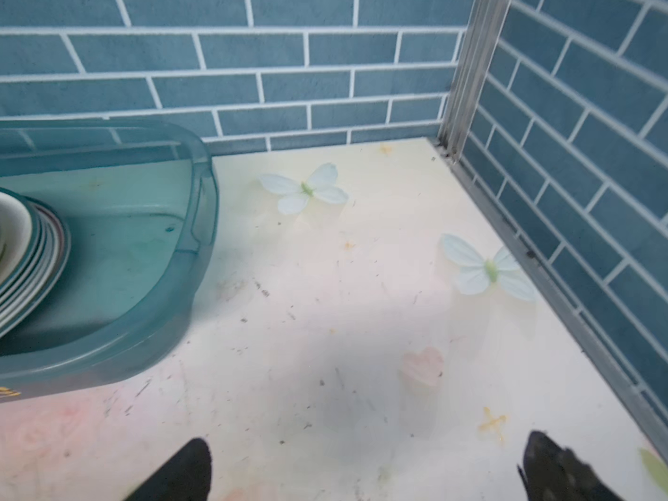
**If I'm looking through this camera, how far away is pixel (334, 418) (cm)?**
Approximately 24.7 cm.

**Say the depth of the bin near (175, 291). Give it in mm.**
Approximately 222 mm.

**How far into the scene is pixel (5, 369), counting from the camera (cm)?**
Approximately 18.5 cm.

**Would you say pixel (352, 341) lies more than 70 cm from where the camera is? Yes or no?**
No.

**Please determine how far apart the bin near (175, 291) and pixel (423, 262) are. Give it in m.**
Approximately 0.246 m.

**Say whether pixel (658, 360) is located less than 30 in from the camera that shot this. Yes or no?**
Yes.

